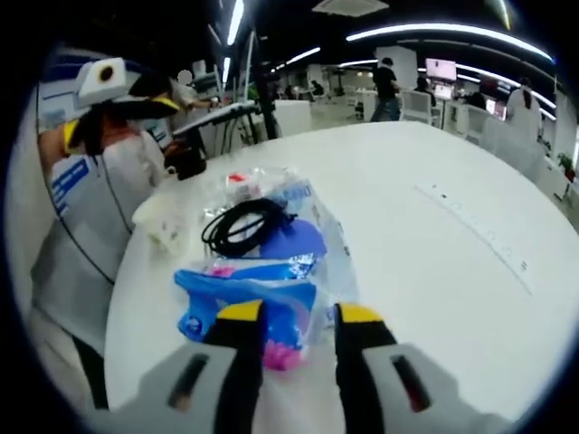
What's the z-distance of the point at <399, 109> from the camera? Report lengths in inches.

100.2

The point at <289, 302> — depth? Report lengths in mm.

120

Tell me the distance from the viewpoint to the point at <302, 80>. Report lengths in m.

4.550

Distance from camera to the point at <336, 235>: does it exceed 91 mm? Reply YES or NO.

YES

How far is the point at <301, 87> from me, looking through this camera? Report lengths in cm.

465.2

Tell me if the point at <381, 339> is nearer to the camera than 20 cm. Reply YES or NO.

YES

